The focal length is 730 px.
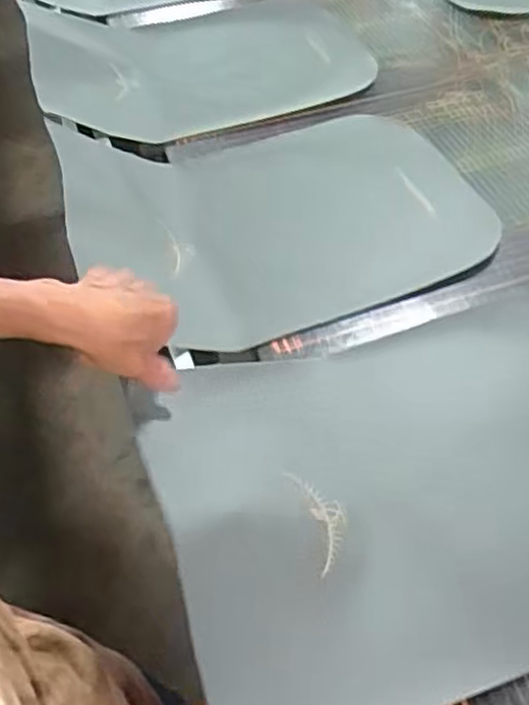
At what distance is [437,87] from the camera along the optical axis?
97.9 centimetres

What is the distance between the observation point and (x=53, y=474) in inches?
59.96

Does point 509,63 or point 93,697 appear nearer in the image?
point 93,697

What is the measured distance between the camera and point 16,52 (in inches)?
92.18

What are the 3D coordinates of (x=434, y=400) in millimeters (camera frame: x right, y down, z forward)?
(158, 44, 672)

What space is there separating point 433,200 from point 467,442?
0.321m

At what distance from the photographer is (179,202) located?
88.1 cm

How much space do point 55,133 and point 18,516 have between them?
0.916 meters

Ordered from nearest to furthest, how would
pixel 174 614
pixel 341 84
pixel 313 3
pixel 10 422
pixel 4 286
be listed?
pixel 4 286, pixel 341 84, pixel 313 3, pixel 174 614, pixel 10 422

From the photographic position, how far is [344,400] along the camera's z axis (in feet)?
2.194

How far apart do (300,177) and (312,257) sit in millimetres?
127

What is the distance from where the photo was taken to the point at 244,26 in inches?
47.03

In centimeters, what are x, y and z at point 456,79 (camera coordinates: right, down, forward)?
(26.9, -38.2, 99.6)

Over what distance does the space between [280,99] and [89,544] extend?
0.941 metres

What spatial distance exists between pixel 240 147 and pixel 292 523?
0.525 m

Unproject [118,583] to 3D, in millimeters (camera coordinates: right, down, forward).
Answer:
(-275, 436, 1412)

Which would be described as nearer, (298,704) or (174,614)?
(298,704)

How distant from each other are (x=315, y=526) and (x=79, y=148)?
21.48 inches

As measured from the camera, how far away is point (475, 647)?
1.774 feet

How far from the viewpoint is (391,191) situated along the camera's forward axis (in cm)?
85.4

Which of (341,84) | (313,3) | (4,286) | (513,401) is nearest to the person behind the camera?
(4,286)

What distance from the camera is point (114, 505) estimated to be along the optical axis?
1.473 meters
